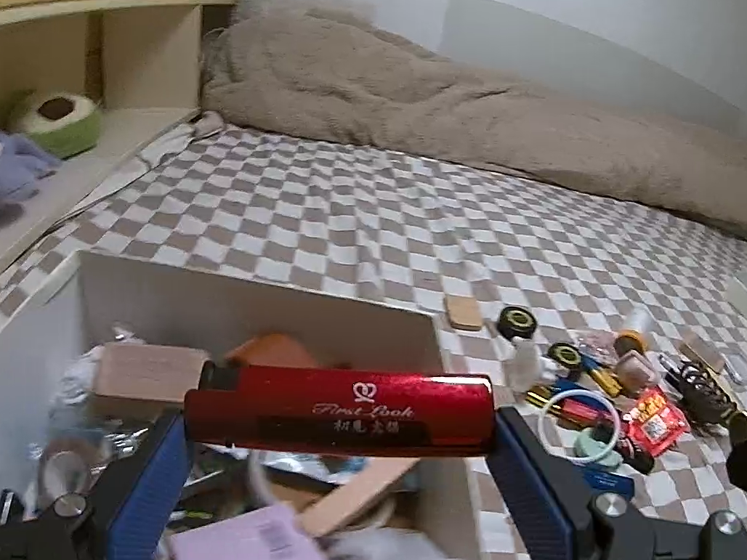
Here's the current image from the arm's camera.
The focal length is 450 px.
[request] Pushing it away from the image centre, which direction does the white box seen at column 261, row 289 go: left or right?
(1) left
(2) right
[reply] 1
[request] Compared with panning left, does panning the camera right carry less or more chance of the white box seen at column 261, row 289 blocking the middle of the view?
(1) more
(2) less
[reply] 2
